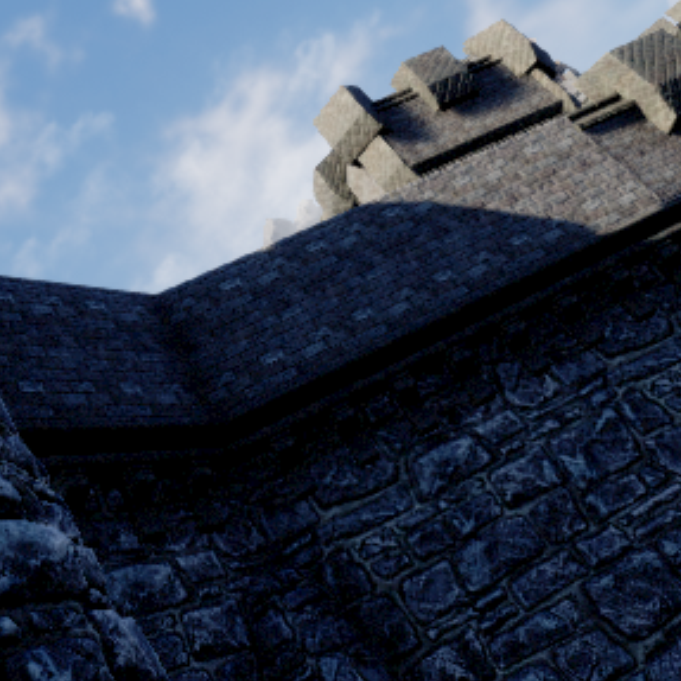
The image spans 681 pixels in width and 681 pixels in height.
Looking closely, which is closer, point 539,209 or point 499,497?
point 499,497

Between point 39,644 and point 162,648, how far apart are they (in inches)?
208

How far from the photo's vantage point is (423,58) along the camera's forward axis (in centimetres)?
2056

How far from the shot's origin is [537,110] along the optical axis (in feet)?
66.3

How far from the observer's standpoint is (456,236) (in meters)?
12.9

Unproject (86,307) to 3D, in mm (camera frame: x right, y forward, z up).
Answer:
(-3718, 10766, 509)

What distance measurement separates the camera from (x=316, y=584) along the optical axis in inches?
413

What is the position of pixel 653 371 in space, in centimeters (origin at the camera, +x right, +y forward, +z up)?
(456, 1238, -31)

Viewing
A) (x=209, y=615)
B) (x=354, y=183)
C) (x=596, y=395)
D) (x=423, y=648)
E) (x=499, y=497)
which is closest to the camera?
(x=209, y=615)

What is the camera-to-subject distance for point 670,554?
11.1 m

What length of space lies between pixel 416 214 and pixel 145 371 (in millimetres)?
5369

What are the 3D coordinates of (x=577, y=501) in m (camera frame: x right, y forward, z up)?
(3.09, 11.36, -2.02)

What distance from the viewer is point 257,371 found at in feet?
38.0

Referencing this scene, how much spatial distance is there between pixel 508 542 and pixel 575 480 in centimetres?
132

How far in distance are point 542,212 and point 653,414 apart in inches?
139

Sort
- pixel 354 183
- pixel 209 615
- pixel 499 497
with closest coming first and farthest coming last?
pixel 209 615 < pixel 499 497 < pixel 354 183

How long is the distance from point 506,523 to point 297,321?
13.0ft

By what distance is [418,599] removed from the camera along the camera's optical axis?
35.0 ft

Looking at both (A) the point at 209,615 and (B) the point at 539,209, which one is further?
(B) the point at 539,209

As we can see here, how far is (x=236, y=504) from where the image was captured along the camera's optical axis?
36.1 ft

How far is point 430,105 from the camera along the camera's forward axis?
20.3 m

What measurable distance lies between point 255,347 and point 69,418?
3348 mm

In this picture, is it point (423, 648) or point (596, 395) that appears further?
point (596, 395)
